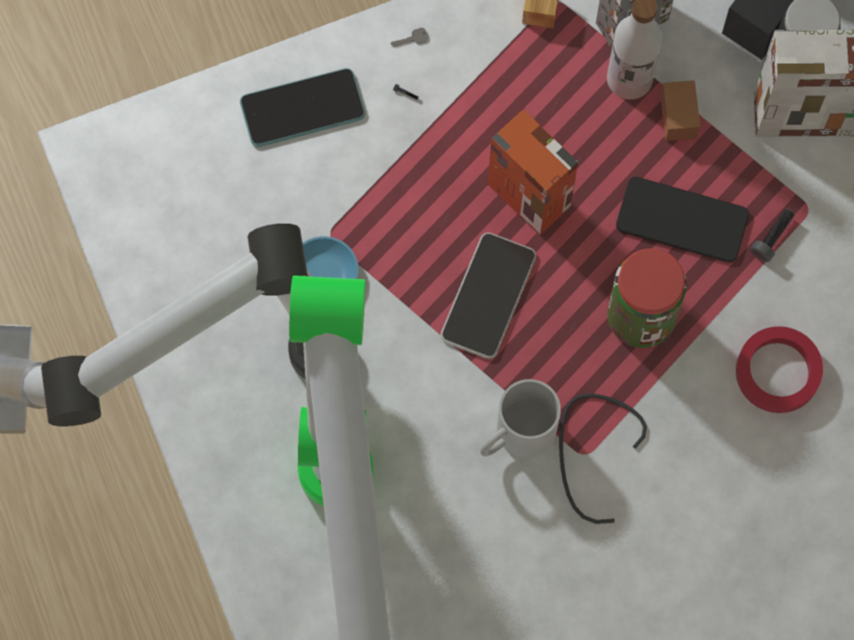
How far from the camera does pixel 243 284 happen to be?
117.92 inches

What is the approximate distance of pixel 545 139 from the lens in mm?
3303

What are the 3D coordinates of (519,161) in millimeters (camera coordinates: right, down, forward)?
(113, -195, 3294)

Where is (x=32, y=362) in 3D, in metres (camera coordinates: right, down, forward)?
(-0.454, 0.048, 3.091)

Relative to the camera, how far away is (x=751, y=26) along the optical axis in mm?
3450

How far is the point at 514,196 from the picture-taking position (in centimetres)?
340.7

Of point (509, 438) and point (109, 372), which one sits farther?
point (509, 438)

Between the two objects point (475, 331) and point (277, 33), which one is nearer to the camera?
point (475, 331)

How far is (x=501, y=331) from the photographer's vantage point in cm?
339.7

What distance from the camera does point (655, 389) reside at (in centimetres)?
338.6

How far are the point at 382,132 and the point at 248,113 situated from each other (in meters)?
0.17

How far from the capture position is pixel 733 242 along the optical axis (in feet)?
11.27

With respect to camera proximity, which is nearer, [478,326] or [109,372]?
[109,372]

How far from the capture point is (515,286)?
3415 millimetres

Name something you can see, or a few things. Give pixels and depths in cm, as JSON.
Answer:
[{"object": "key", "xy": [414, 37], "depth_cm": 351.8}, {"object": "box", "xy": [531, 172], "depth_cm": 329.0}]

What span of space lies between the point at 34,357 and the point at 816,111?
1.50 m

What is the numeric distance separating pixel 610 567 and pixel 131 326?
67.6 centimetres

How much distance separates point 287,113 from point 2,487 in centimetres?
108.1
